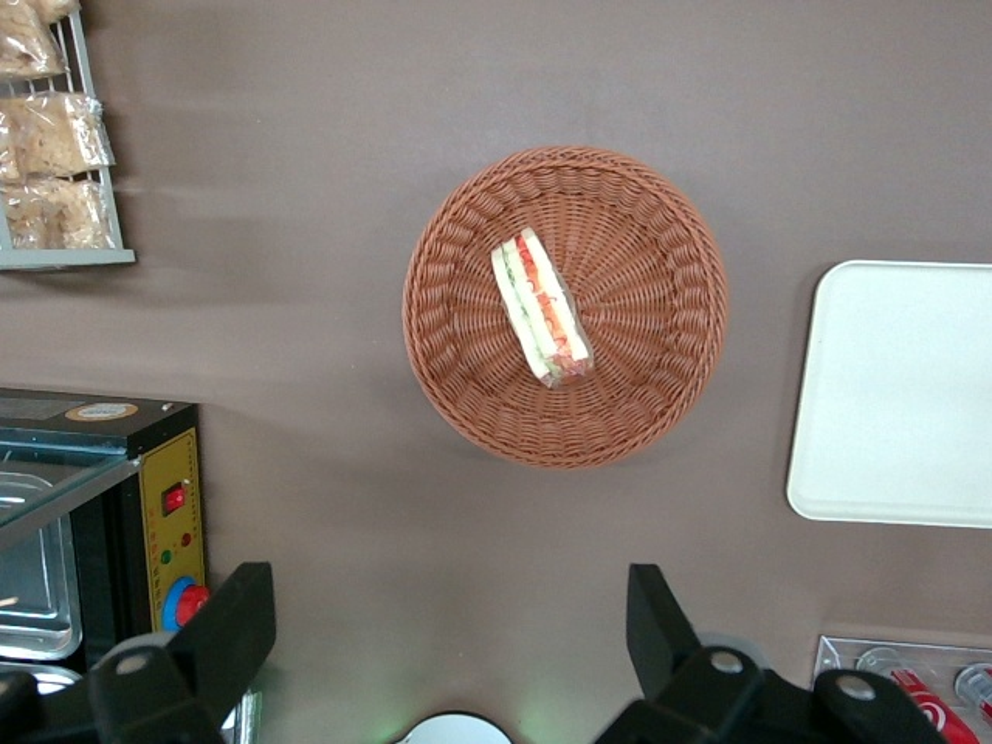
Q1. False or true: the sandwich is not larger than the basket seen at (651, 231) in real life?
A1. true

Q2. At the same distance, could all of the basket seen at (651, 231) be captured in a frame sized to just contain the sandwich?
A2. no

